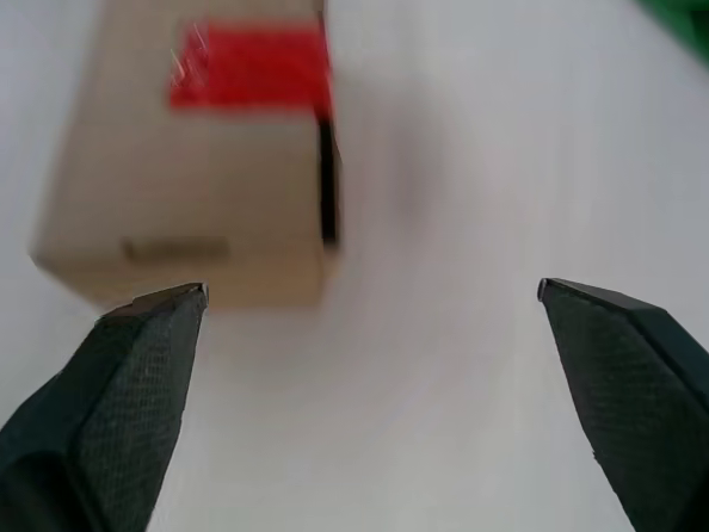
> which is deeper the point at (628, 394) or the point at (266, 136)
My answer is the point at (266, 136).
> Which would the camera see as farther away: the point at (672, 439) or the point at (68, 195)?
The point at (68, 195) sits farther back.
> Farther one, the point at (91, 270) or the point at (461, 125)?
The more distant is the point at (461, 125).
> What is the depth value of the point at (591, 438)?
I'd say 0.080 m.
